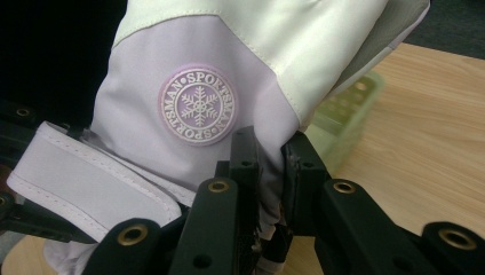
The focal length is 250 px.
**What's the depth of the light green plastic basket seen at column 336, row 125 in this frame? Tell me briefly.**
That's 30.8 cm.

